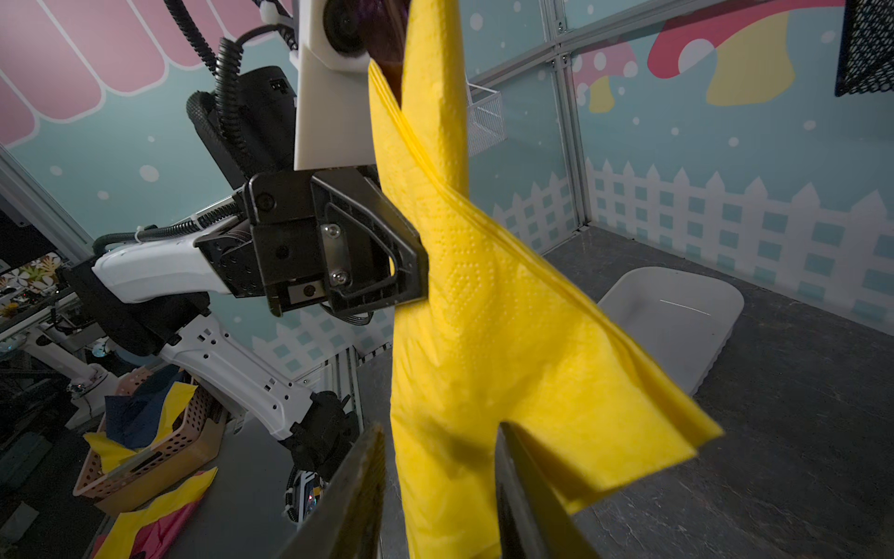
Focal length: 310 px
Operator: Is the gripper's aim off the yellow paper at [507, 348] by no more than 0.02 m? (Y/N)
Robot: N
